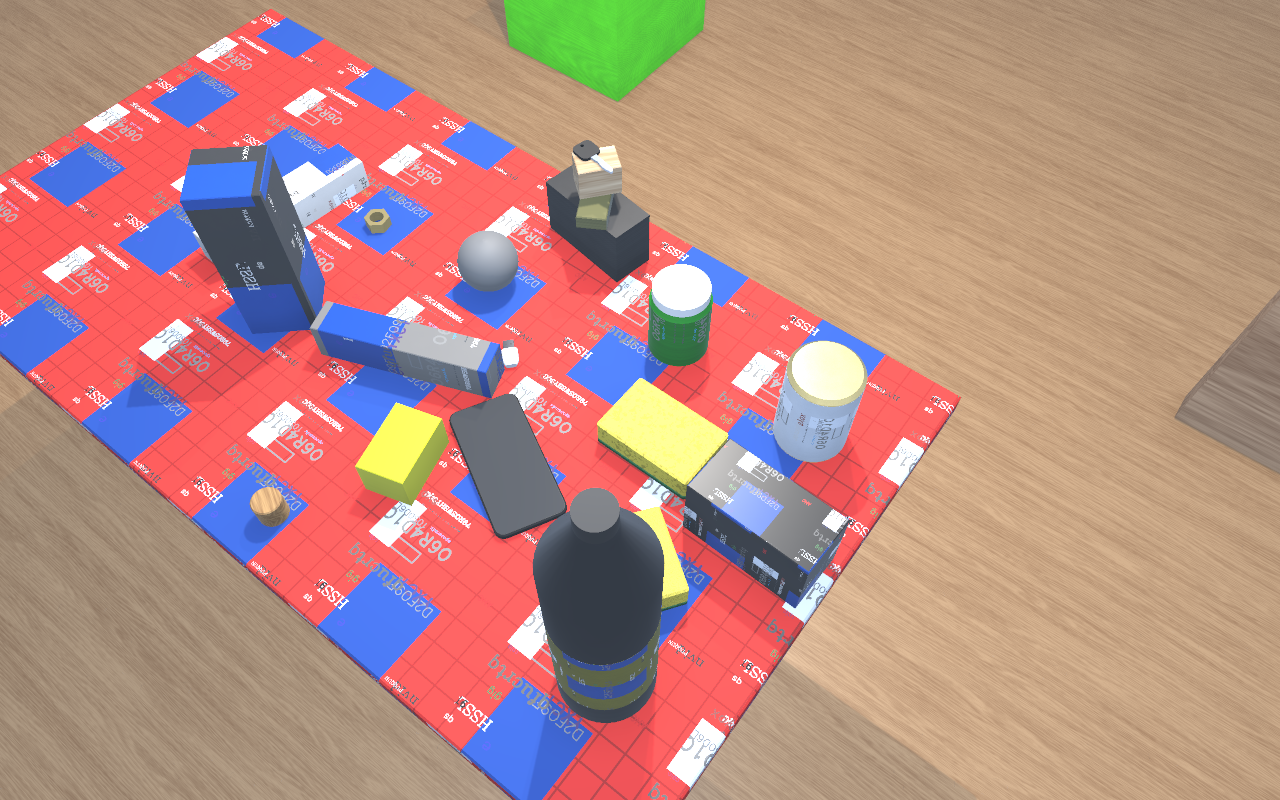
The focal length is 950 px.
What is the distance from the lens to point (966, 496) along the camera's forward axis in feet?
5.356

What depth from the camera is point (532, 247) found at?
43.19 inches

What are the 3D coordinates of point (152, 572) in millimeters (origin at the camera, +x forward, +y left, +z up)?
(1546, 794, -281)

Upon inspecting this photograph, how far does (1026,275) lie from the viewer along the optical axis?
190.8cm

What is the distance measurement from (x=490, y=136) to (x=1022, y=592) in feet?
3.570

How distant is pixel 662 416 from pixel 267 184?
1.417 ft

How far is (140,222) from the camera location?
1114 mm

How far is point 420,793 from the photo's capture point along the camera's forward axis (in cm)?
136.3

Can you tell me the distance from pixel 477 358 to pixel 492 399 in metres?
0.047

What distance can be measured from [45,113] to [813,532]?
7.062 ft

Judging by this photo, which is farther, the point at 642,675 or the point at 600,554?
the point at 642,675

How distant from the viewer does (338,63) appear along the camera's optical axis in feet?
4.188

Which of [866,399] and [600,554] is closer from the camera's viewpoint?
[600,554]

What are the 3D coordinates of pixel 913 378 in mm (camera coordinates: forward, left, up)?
(999, -288, 23)

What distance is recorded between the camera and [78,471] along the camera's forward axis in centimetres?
164.8

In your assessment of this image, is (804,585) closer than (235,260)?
Yes

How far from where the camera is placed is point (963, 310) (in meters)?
1.858

